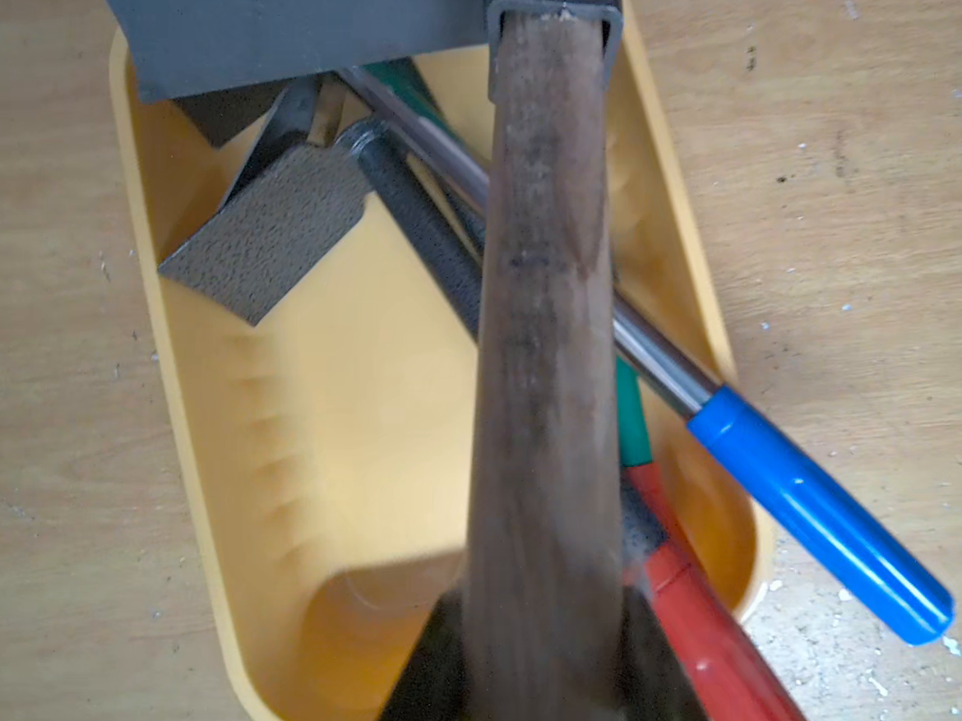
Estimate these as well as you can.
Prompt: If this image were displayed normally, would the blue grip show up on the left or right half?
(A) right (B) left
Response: (A) right

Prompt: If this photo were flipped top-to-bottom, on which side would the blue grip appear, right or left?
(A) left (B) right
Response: (B) right

